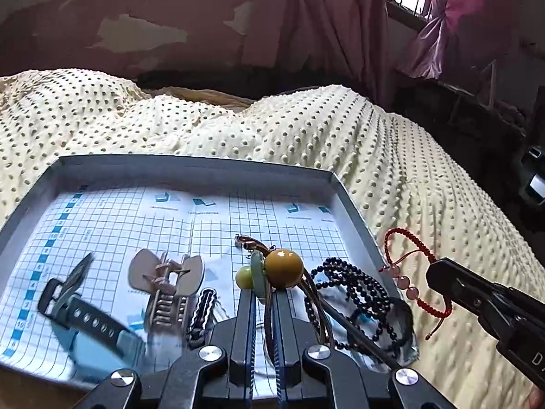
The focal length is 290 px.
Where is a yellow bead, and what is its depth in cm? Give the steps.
Position in the image: (283, 268)
Endpoints: (279, 249), (289, 287)
Apparent size = sqrt((289 - 279)^2 + (287 - 249)^2) = 39 px
True size ≈ 1.7 cm
Depth = focal length * true size / apparent size = 290 * 1.7 / 39 = 12.6 cm
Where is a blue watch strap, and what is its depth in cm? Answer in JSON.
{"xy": [90, 319], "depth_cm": 12.9}
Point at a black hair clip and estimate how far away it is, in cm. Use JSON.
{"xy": [201, 314], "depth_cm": 20.2}
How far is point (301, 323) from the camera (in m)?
0.093
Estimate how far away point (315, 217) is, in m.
0.318
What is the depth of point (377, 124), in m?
0.500
